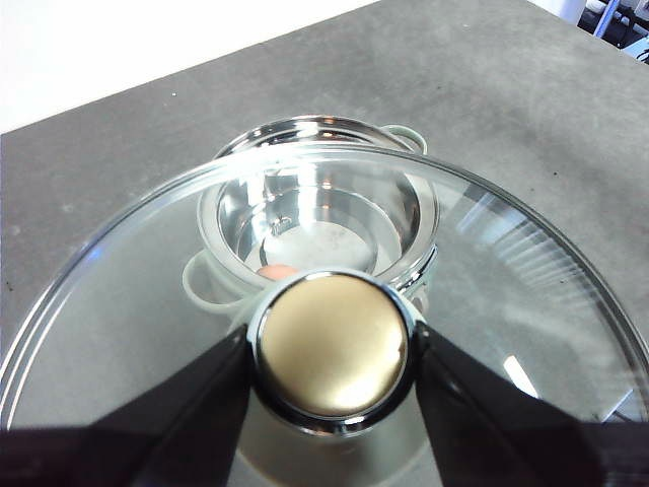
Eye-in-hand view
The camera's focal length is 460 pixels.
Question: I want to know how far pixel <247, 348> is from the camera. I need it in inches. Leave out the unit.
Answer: 4.5

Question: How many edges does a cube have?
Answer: Twelve edges

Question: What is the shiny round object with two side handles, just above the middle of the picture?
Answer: A cooking pot

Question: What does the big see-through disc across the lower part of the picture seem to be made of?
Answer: Glass

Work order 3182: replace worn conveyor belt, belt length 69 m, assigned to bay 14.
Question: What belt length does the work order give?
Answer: The work order gives a belt length of 69 m.

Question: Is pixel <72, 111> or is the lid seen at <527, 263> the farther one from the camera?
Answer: pixel <72, 111>

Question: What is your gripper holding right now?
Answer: I am holding a lid by its round knob.

